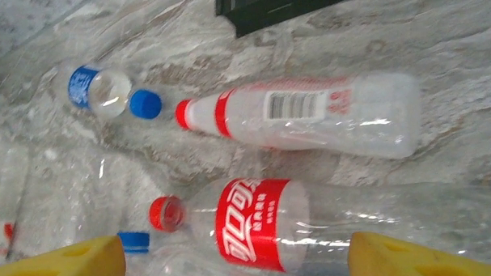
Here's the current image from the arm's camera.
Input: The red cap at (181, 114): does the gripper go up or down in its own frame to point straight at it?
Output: Down.
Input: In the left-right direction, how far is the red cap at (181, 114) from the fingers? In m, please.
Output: 0.049 m to the left.
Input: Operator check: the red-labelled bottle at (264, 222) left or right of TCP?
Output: Right.
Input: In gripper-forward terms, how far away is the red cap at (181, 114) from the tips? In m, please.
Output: 0.208 m.
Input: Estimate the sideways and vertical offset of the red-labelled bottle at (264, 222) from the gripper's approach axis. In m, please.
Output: 0.019 m to the right; 0.063 m down.
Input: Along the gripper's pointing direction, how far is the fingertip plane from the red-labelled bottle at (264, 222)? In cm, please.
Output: 8.2 cm.
